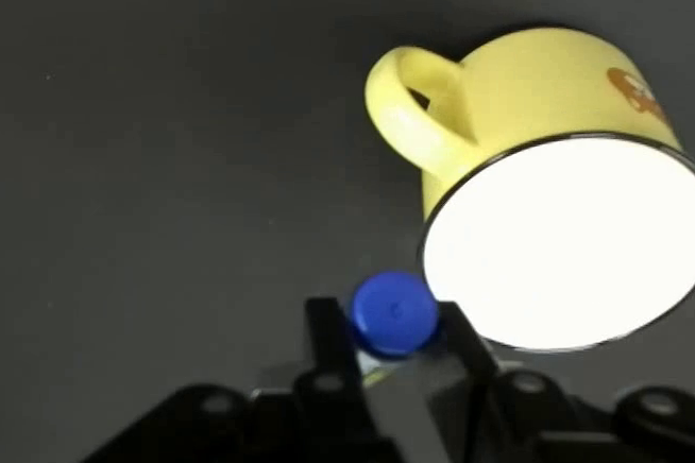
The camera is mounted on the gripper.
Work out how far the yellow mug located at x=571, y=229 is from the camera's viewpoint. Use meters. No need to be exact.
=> 0.26 meters.
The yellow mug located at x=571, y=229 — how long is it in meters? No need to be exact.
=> 0.12 meters.
